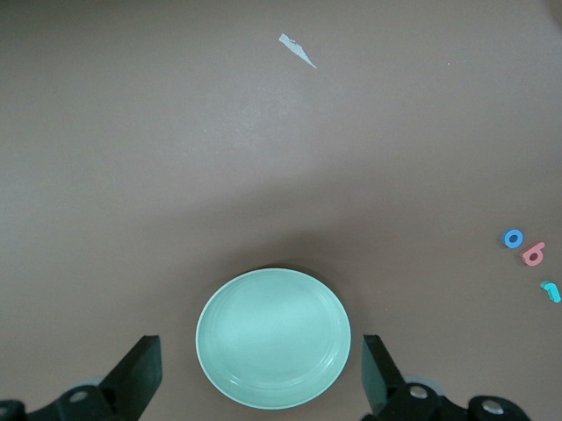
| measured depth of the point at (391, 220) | 43.5 centimeters. |
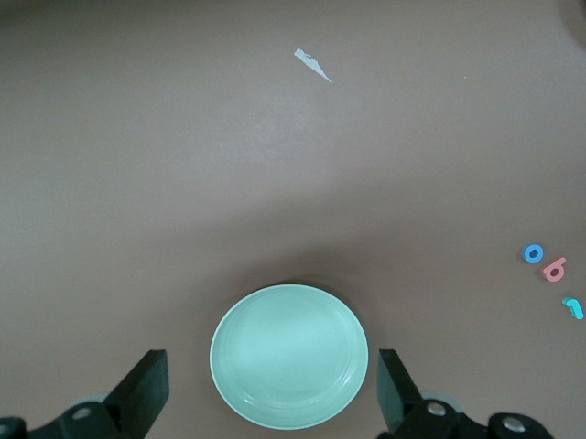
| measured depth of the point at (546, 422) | 49.4 centimeters. |
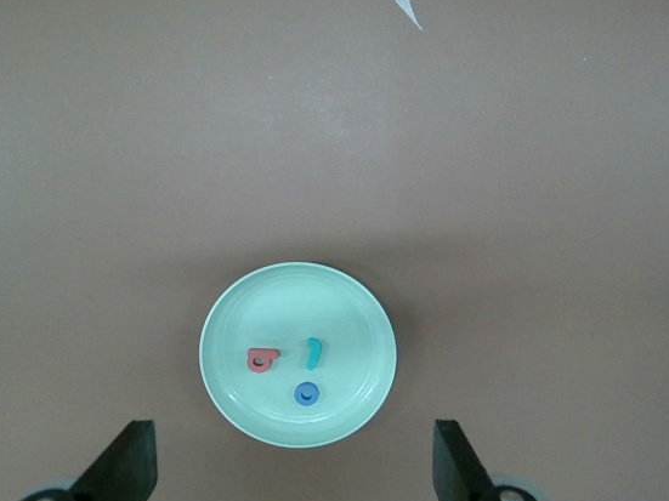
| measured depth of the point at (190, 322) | 48.8 centimeters. |
